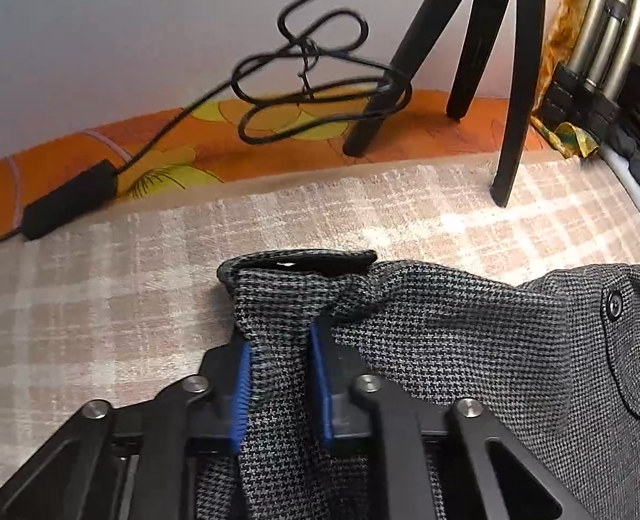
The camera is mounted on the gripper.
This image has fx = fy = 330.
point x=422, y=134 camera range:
21 cm.
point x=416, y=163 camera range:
19 cm.
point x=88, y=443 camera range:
5 cm.
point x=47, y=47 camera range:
11 cm.
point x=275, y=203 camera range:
16 cm.
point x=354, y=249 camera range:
15 cm.
